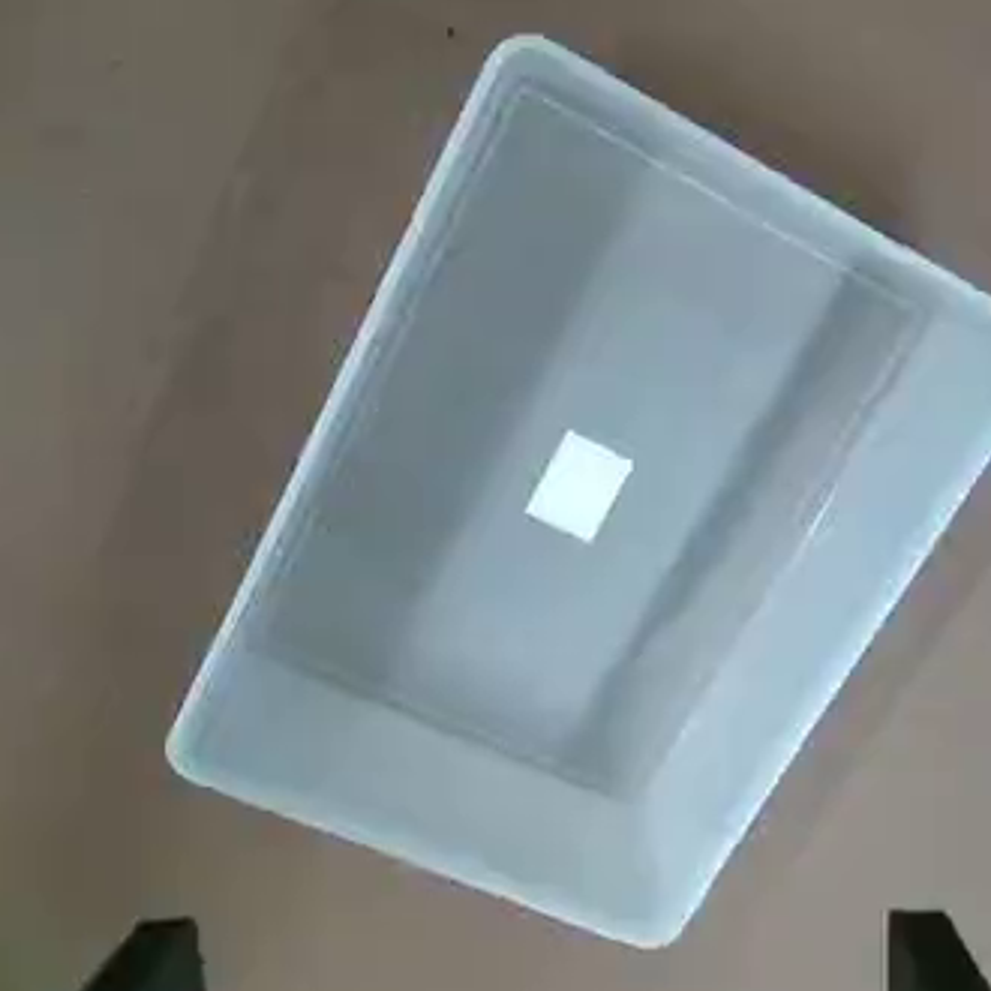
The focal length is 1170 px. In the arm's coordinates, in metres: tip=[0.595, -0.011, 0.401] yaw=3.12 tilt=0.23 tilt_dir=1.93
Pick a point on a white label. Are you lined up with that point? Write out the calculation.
White label: pixel (587, 475)
Spot straight below the gripper: (525, 349)
Offset right in the picture ≈ 0.026 m
Offset up in the picture ≈ -0.061 m
Picture right, in the arm's axes = (cos(yaw), sin(yaw)) = (cos(3.12), sin(3.12)) = (-1.000, 0.022)
Picture up, in the arm's axes = (-sin(yaw), cos(yaw)) = (-0.022, -1.000)
Move = offset right × picture right + offset up × picture up = 0.026 × (-1.000, 0.022) + (-0.061) × (-0.022, -1.000) = (-0.025, 0.062) m
Target = tip + move = (0.595, -0.011) + (-0.025, 0.062) = (0.570, 0.051) m
Distance to move = √((-0.025)² + 0.062²) = 0.067 m
Lined up (within 0.02 m)? 0.067 ≥ 0.02, so no
